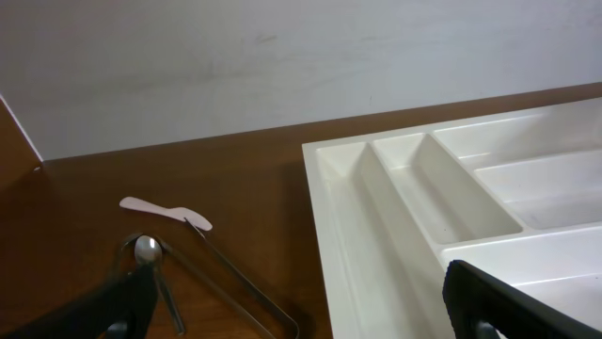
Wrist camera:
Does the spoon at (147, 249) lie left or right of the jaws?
Pretty sure it's left.

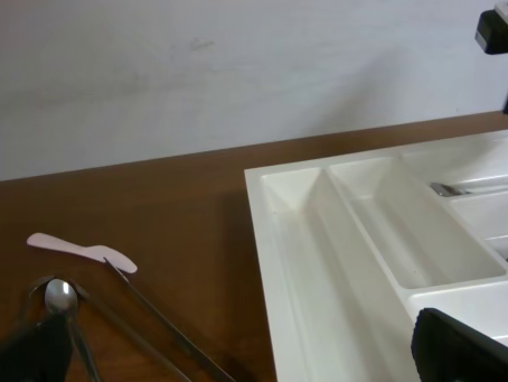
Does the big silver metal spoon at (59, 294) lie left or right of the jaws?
Pretty sure it's left.

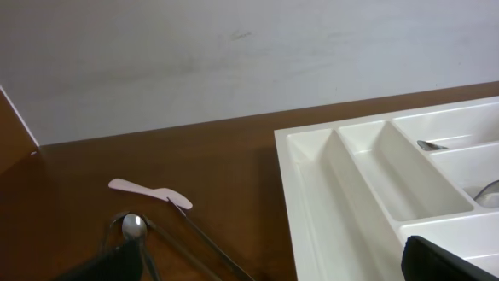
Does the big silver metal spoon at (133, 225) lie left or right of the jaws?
Pretty sure it's left.

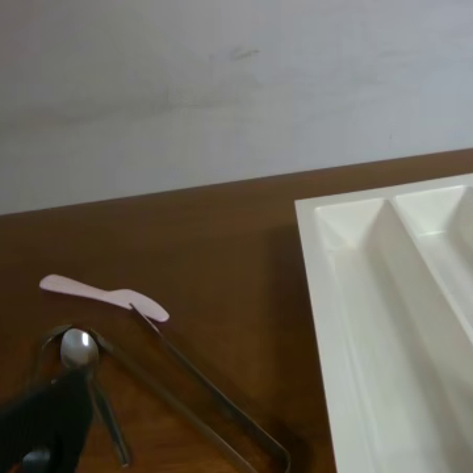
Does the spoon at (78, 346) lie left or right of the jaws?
Pretty sure it's left.

